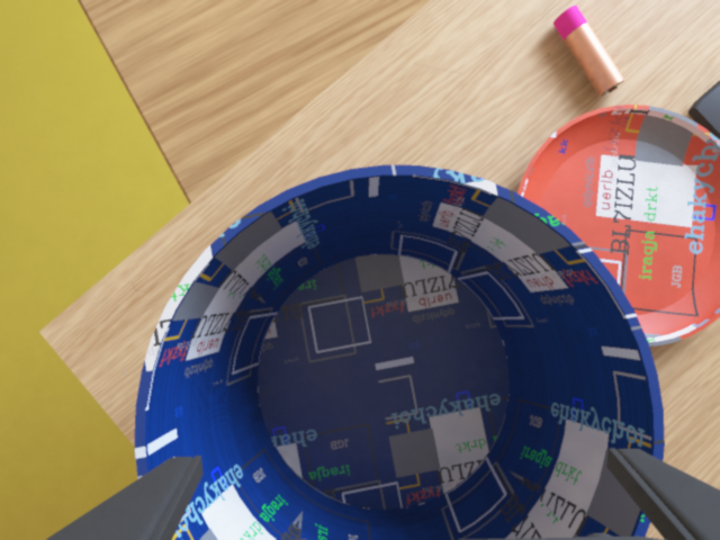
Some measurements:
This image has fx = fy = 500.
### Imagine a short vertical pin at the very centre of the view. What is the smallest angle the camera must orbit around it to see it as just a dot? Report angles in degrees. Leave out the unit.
4

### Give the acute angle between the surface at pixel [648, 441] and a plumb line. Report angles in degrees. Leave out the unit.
6

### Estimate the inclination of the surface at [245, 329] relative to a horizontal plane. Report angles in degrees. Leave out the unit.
79

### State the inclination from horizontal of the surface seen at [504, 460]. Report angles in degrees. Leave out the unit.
78

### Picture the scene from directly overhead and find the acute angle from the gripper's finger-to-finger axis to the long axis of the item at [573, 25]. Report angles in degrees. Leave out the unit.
60

